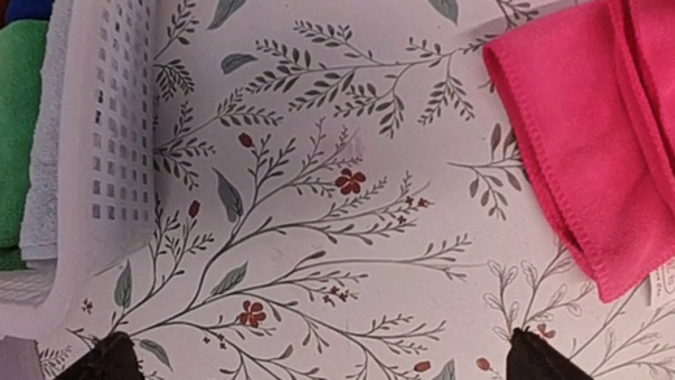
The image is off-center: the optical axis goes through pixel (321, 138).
How is the small white label positioned relative to the gripper's fingertips? Answer with x, y, z in inches, where the camera axes are x right, y down, z forward.

(7.0, 0.9, 3.1)

